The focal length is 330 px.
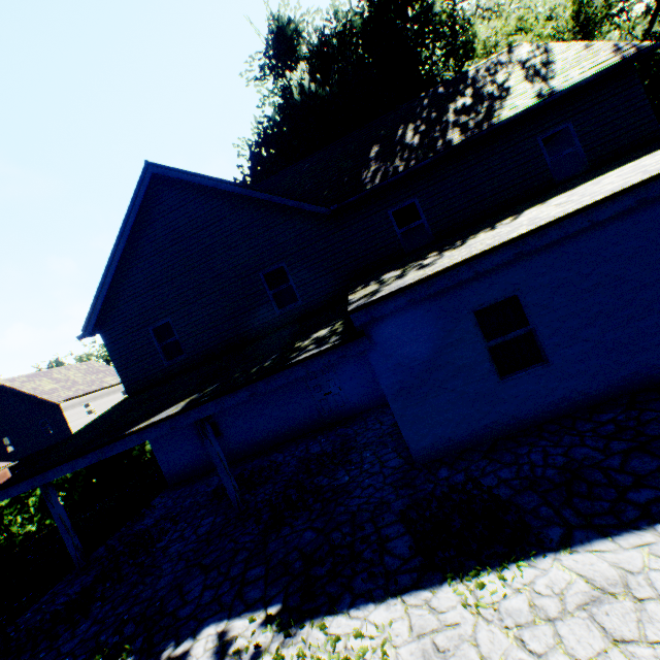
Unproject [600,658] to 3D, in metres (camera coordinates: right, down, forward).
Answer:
(2.20, 2.67, 2.68)

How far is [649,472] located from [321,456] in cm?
693

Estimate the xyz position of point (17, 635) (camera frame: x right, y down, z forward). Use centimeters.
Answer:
(-664, 649, 700)

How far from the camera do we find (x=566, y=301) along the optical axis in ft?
19.9

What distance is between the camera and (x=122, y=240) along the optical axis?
12289 millimetres

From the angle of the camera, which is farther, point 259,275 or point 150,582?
point 259,275

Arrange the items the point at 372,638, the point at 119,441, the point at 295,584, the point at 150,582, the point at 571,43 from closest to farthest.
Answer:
the point at 372,638 < the point at 295,584 < the point at 150,582 < the point at 119,441 < the point at 571,43

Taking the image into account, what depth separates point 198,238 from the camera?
40.3 feet

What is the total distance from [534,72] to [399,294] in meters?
11.5

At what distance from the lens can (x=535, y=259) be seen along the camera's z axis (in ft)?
19.9

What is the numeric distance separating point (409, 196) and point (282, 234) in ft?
15.0

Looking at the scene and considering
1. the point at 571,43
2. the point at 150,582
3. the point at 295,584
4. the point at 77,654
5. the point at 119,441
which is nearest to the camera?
the point at 295,584

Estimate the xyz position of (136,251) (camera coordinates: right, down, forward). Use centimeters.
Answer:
(-743, -303, 1269)

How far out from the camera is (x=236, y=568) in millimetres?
5977

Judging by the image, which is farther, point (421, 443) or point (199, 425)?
point (199, 425)

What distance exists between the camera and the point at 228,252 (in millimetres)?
12141

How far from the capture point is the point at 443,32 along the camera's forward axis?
19.5 metres

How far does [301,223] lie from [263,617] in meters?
10.5

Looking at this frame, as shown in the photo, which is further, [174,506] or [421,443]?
[174,506]

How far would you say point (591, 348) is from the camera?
6055mm

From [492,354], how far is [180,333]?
1087 centimetres

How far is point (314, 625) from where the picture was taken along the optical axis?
414 cm

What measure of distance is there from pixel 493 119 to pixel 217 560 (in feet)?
46.2
